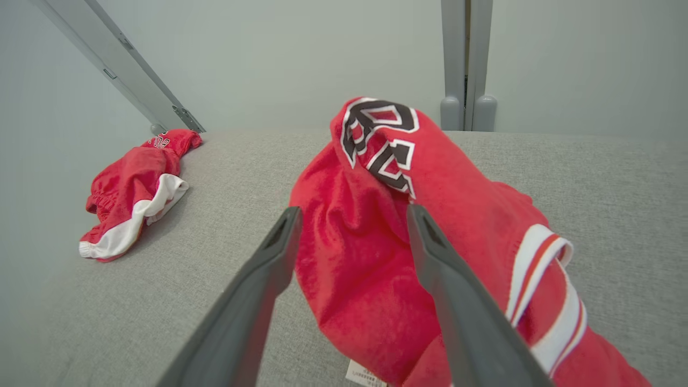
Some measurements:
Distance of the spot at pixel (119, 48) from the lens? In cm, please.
roughly 83.9 cm
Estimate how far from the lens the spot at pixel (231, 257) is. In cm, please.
roughly 27.1 cm
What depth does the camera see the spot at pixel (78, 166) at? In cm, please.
roughly 78.7 cm
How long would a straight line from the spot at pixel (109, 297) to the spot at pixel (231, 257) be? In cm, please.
roughly 16.7 cm
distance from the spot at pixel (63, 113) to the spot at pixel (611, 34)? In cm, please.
roughly 127.0 cm
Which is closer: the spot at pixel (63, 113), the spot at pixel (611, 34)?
the spot at pixel (611, 34)
